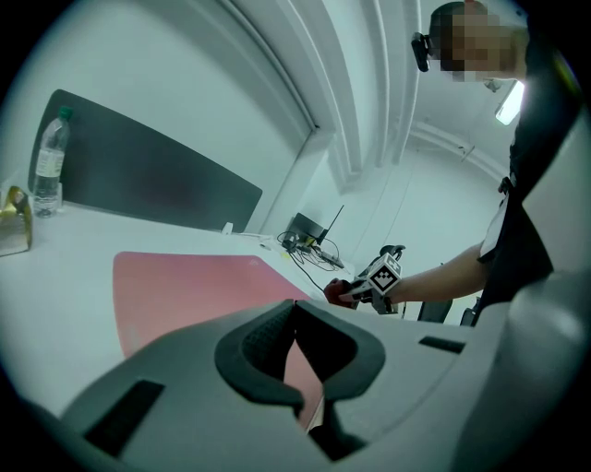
lens-to-point at (378, 148) distance	1.253 meters
farther from viewpoint the point at (186, 240) vs the point at (219, 211)	the point at (219, 211)
the point at (241, 244) or the point at (413, 145) farther away	the point at (413, 145)
